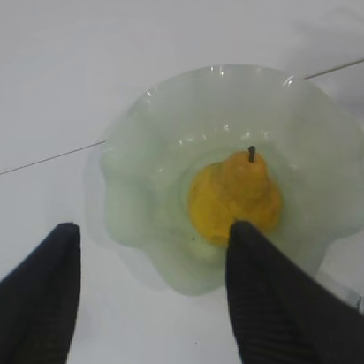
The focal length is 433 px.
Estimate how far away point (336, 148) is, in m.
0.366
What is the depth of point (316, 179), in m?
0.376
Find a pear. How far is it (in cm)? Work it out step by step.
Pixel: (236, 196)
Endpoints: (188, 212), (276, 184)
Size in pixels = √((276 − 188)² + (212 − 184)²) = 92 px
True size ≈ 7.3 cm
Distance = focal length × true size ÷ size in pixels = 433 × 7.3 ÷ 92 = 34.4 cm
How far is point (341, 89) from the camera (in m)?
0.451
